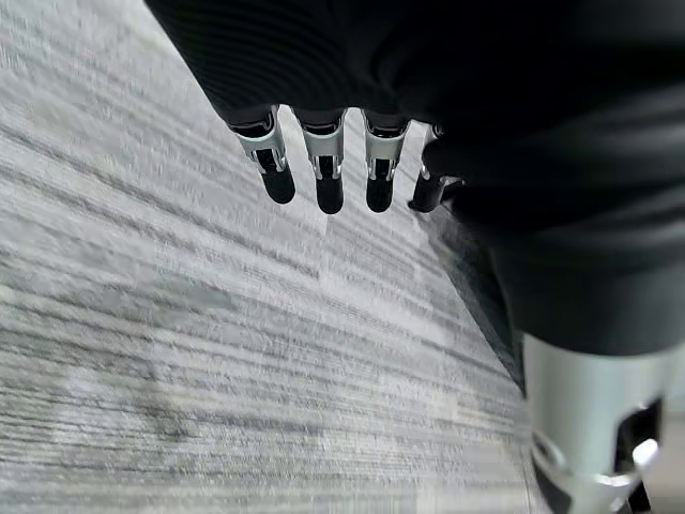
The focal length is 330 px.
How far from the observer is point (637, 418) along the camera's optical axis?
2.75 inches

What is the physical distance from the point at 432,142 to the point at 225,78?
52 millimetres

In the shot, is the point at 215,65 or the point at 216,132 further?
the point at 216,132

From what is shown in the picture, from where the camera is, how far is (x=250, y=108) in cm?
10.7

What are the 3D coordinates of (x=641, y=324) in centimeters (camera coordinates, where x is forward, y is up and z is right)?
(6.1, -0.9, 5.3)

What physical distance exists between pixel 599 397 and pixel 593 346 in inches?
0.49

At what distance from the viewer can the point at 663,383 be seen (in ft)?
0.22

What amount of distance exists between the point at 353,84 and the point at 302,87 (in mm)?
13

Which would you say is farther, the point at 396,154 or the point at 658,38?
the point at 396,154

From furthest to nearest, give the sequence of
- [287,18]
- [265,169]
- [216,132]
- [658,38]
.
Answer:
[216,132] > [265,169] > [287,18] > [658,38]

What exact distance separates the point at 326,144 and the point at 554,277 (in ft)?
0.37

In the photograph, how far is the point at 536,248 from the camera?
0.06 metres

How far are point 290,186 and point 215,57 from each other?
96 millimetres

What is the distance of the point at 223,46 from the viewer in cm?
7.2

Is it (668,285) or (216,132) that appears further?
(216,132)

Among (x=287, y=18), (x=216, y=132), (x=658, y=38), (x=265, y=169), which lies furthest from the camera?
(x=216, y=132)

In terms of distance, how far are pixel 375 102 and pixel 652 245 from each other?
0.06 metres

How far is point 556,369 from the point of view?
73 mm

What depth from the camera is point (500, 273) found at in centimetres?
7.5

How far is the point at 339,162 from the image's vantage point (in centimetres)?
16.4

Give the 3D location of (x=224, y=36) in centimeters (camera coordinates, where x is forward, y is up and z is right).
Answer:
(7.0, 5.0, -2.6)

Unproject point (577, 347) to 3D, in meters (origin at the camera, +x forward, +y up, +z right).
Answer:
(0.068, -0.014, 0.046)

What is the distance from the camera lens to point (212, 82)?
8.4 cm
